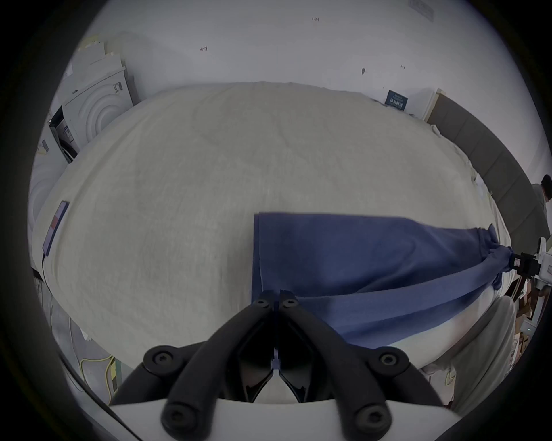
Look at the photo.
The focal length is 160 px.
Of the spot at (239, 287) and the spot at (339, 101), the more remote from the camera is the spot at (339, 101).
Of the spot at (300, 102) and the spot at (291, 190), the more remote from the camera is the spot at (300, 102).
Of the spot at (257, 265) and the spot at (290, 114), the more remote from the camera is the spot at (290, 114).
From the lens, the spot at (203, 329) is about 125 mm away.
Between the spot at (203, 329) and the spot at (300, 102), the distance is 608 mm.
